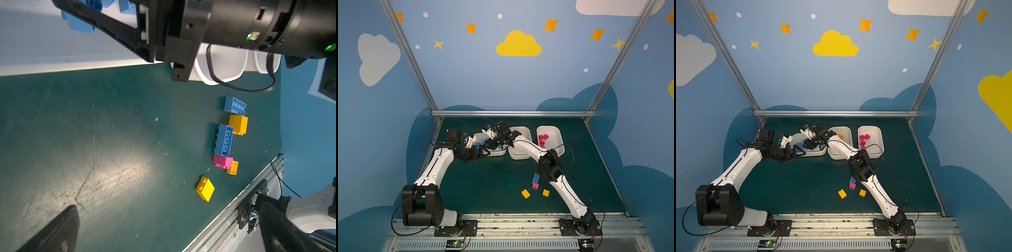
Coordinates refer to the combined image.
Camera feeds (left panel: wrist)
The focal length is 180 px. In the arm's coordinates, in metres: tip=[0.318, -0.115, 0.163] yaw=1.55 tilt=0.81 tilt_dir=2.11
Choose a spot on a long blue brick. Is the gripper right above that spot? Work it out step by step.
Long blue brick: at (224, 139)
Where the gripper would land: (77, 145)
Error right in the image ≈ 0.290 m
Error up in the image ≈ -0.042 m (measured parallel to the ground, though from here the point appears above the landing spot)
Image right, in the arm's axes = (cos(yaw), sin(yaw)) = (cos(1.55), sin(1.55)) = (0.021, 1.000)
Image up, in the arm's axes = (-sin(yaw), cos(yaw)) = (-1.000, 0.021)
Move = error right * image right + error up * image up = 0.290 * (0.021, 1.000) + (-0.042) * (-1.000, 0.021) = (0.048, 0.289) m
New position = tip + move = (0.318, -0.115) + (0.048, 0.289) = (0.366, 0.174) m
Distance to move = sqrt(0.048^2 + 0.289^2) = 0.293 m
Lined up (within 0.02 m)? 0.293 >= 0.02, so no
